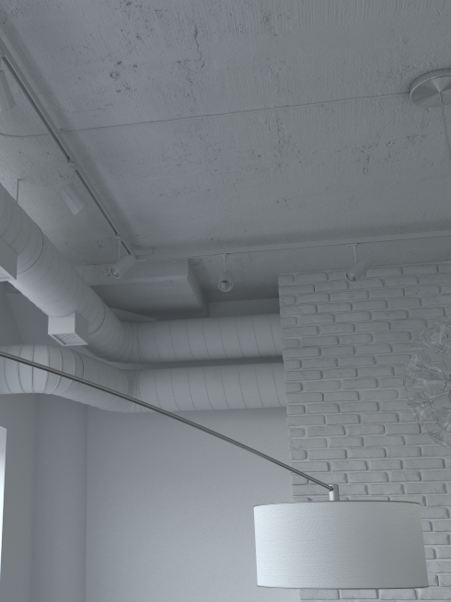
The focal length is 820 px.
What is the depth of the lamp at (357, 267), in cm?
494.0
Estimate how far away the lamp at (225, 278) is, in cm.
510.2
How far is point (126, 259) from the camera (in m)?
4.80
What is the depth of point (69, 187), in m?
3.89
